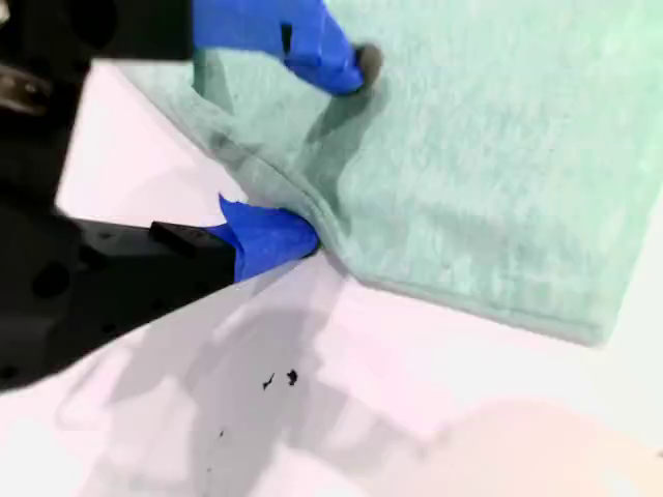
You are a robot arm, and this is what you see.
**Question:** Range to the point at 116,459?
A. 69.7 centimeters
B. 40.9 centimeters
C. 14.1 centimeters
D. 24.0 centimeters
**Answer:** C

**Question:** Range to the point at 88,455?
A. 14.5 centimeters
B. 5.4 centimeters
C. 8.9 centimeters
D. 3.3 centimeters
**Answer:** A

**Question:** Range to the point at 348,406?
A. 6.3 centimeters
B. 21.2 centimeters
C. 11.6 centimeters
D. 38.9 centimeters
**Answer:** C

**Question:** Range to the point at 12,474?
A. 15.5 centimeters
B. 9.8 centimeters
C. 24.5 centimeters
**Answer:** A

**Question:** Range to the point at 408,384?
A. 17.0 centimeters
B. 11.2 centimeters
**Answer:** B

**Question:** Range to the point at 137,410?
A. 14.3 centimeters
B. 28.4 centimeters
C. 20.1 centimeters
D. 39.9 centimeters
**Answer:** A

